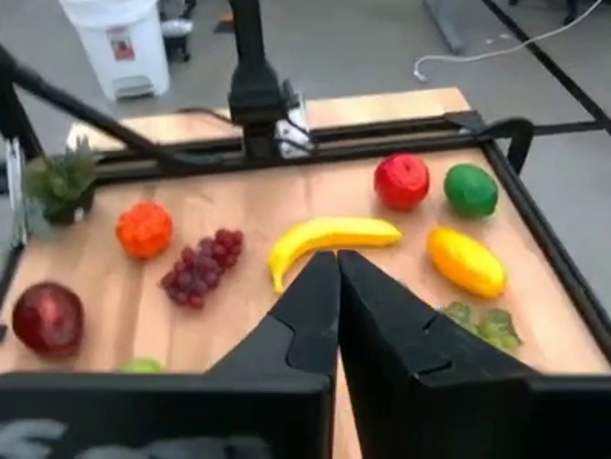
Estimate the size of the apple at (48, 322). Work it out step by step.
Real span: about 8.4 cm
Edges: (48, 282), (48, 358)
Apparent span = 358 - 282 = 76 px
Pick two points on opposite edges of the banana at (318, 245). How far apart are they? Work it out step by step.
Real span: about 16.5 cm
Edges: (269, 267), (379, 219)
Apparent span = sqrt((379 - 269)^2 + (267 - 219)^2) = 120 px
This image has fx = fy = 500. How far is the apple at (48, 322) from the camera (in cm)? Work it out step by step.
Depth = focal length * real span / apparent span = 500 * 8.4 / 76 = 55.3 cm
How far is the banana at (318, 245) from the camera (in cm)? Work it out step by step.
Depth = focal length * real span / apparent span = 500 * 16.5 / 120 = 68.8 cm
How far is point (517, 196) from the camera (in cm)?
71.7
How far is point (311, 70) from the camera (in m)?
2.67
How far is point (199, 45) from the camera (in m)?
2.95
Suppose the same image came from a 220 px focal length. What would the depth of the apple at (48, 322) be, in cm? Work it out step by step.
Depth = focal length * real span / apparent span = 220 * 8.4 / 76 = 24.3 cm
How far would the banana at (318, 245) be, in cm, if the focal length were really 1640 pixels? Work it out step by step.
Depth = focal length * real span / apparent span = 1640 * 16.5 / 120 = 225.5 cm
